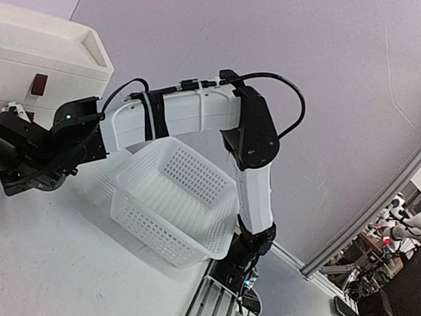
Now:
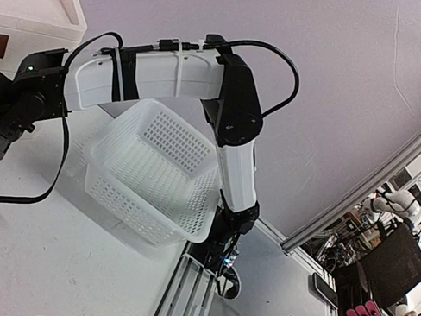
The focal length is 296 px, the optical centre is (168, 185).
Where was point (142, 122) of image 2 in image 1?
[162, 158]
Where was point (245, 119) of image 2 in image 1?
moved
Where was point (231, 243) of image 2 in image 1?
[251, 264]
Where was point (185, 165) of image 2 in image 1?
[203, 197]
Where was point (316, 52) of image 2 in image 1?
[316, 80]
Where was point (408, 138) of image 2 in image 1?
[412, 151]
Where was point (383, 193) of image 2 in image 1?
[401, 219]
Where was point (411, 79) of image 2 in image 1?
[407, 94]
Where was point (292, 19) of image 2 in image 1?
[291, 52]
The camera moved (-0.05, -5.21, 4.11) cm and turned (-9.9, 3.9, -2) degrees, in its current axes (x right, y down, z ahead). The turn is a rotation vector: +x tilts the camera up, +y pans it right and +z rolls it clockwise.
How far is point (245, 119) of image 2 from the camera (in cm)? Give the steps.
Same point in image 1: it moved, so can't triangulate
Depth ≈ 36.4 cm
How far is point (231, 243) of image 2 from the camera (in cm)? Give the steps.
Same point in image 1: (251, 264)
Lens distortion: too large to triangulate
Depth ≈ 62.4 cm
